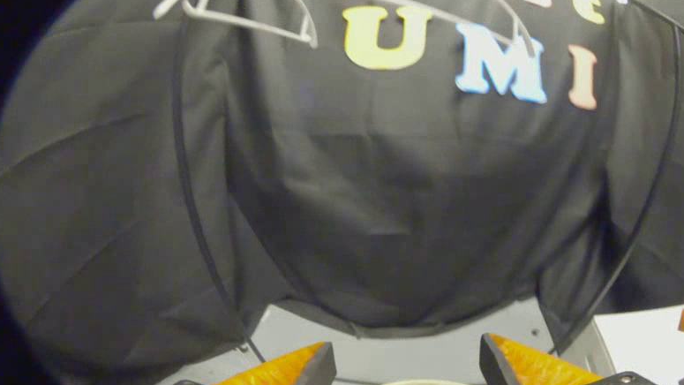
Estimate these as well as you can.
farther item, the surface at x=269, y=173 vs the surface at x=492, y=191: surface at x=269, y=173
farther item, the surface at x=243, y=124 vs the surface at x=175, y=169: surface at x=243, y=124
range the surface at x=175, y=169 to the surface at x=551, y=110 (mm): 1377
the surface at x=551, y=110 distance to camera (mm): 795
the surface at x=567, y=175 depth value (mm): 880
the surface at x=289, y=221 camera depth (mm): 1106
